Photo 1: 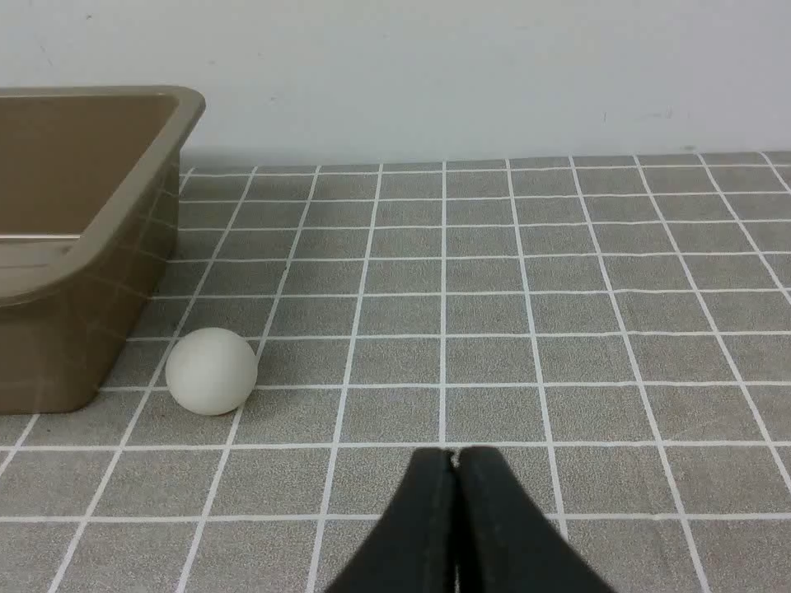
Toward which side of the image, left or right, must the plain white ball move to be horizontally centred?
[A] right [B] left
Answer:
A
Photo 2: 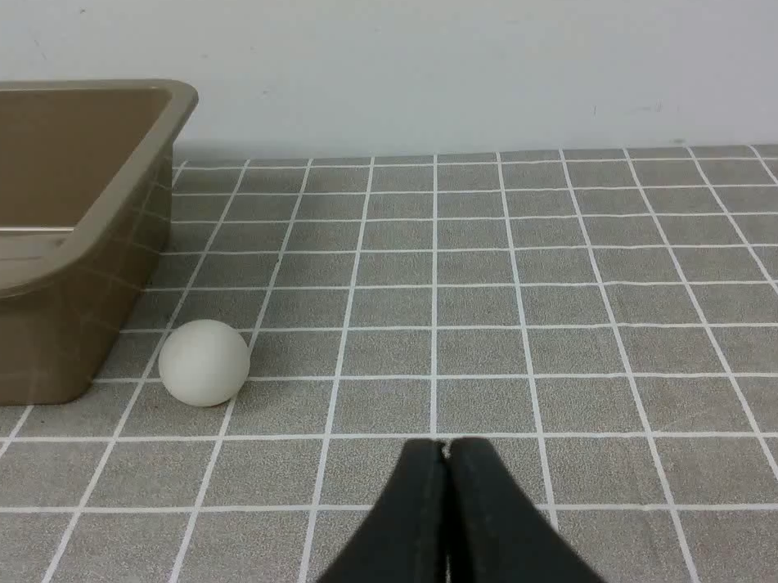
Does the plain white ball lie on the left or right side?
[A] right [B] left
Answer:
B
